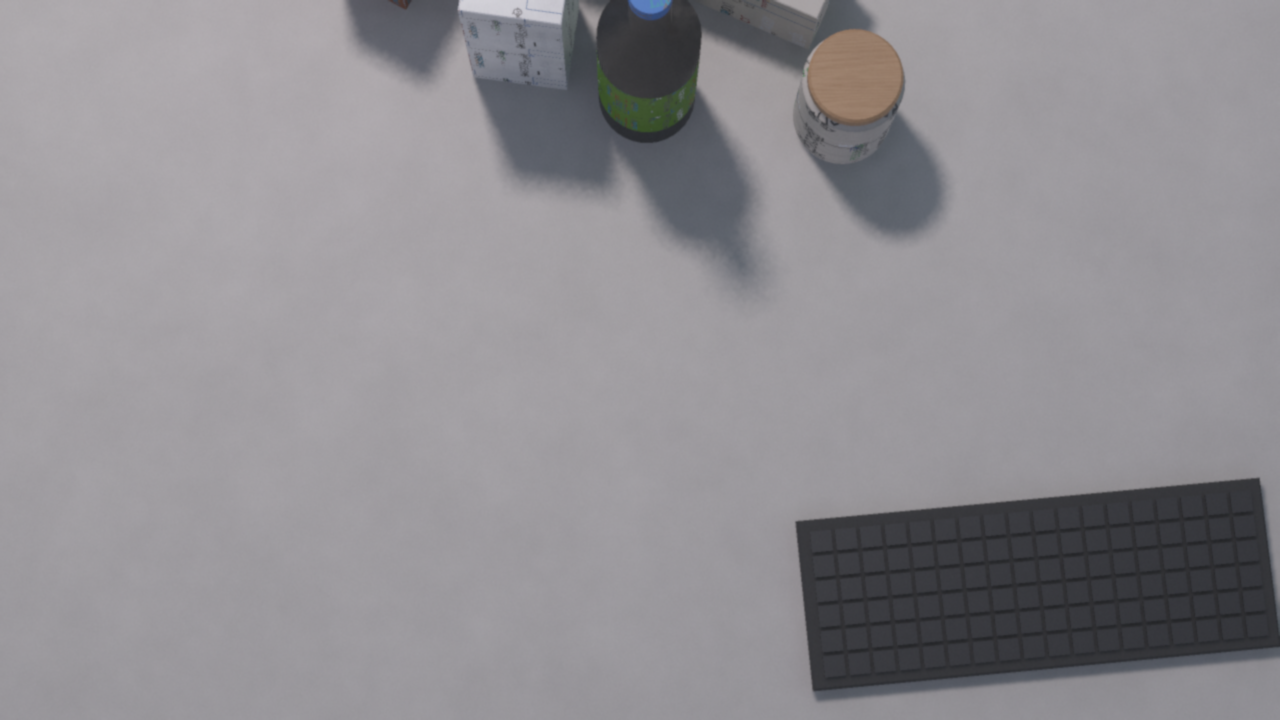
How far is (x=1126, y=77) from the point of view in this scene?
2131mm

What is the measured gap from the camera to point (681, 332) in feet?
6.893

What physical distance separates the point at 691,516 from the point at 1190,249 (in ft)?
1.452

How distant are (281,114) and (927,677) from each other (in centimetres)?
66.5

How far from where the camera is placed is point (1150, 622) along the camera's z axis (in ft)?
6.753

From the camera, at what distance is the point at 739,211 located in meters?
2.114

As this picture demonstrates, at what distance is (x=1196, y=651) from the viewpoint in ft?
6.744

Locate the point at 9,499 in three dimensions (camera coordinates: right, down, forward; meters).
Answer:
(-0.485, 0.107, 2.080)

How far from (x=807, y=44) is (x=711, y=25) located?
0.078 metres

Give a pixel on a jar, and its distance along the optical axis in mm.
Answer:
(848, 96), 1986 mm

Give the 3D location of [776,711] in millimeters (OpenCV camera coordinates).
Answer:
(104, 268, 2061)

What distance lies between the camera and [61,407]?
6.857 feet

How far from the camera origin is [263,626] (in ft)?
6.784

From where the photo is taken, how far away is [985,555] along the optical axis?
2.065 meters

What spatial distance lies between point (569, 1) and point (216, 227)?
0.342 metres
